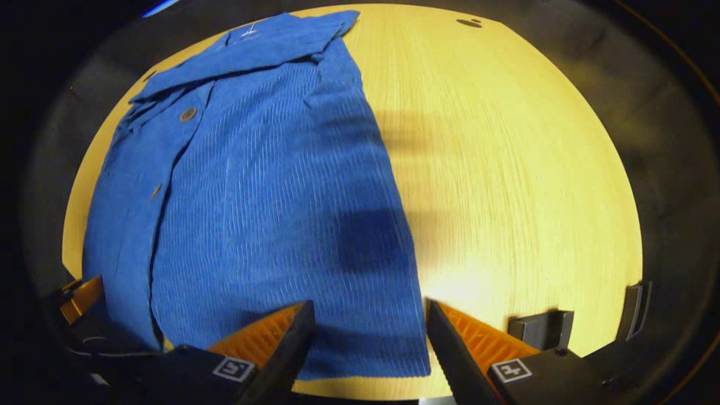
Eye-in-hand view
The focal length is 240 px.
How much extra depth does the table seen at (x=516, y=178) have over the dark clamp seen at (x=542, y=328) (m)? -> 0.057
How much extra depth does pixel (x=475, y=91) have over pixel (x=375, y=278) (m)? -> 0.068
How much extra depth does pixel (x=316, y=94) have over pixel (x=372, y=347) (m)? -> 0.071
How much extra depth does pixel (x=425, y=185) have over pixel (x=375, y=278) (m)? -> 0.028
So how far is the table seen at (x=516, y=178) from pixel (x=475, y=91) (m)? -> 0.121
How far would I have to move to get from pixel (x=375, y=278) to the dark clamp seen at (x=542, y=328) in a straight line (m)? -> 0.133
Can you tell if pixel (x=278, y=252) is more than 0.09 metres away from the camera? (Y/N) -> Y
